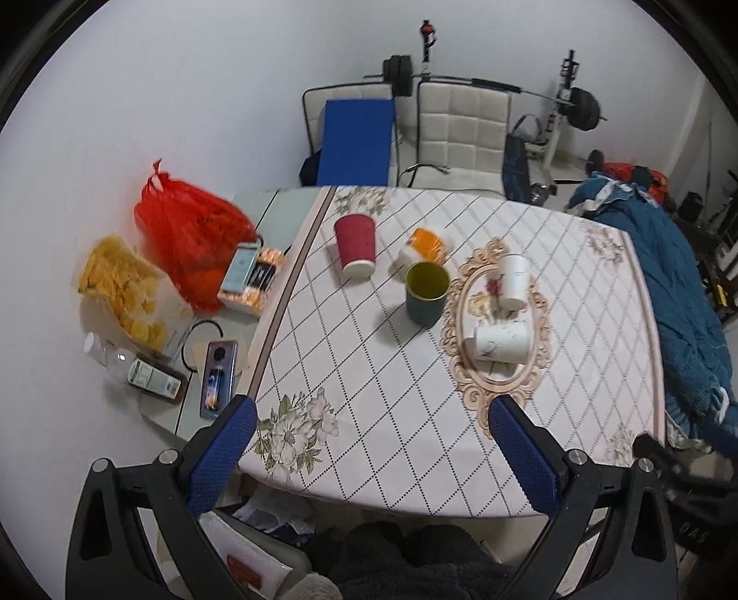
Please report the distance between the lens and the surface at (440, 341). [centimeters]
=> 47.8 centimeters, roughly.
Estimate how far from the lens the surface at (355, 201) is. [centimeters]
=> The depth is 66.4 centimeters.
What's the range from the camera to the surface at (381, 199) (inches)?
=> Around 25.9 inches.
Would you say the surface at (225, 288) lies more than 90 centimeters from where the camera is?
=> no
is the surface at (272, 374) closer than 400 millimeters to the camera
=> no
